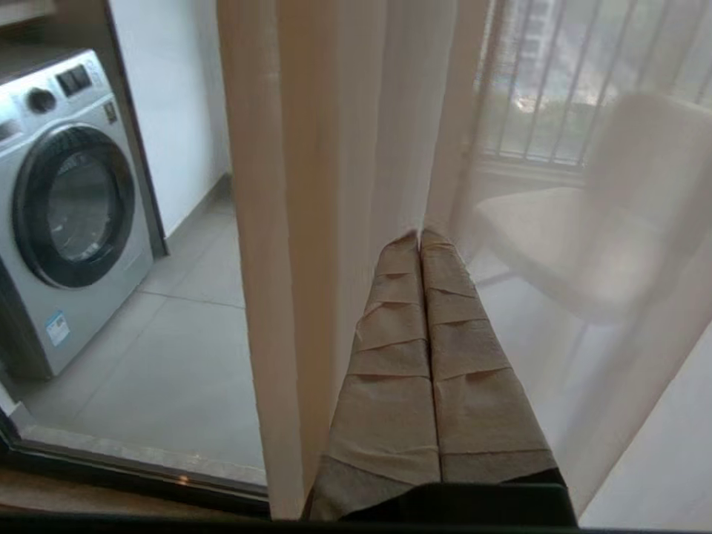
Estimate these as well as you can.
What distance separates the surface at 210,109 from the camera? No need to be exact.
207 cm
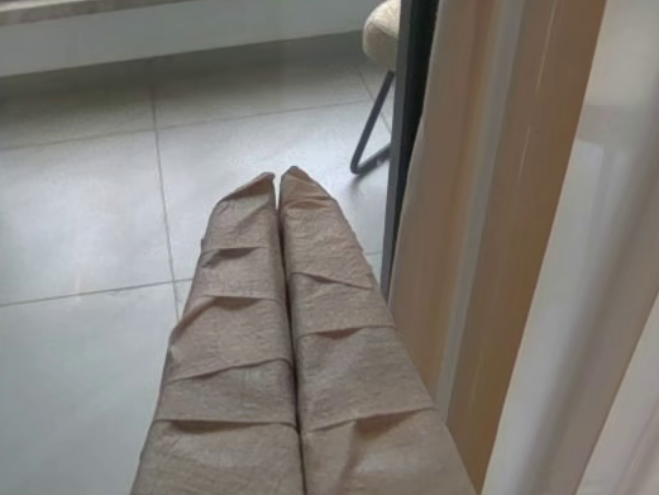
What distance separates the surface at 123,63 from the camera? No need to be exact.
211 cm
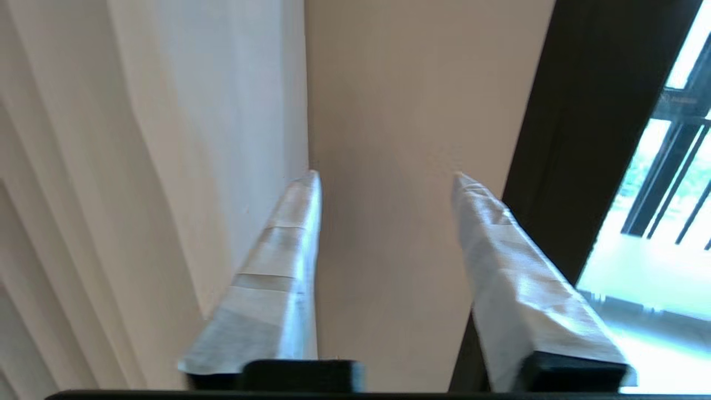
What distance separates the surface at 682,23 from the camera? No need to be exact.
27 cm
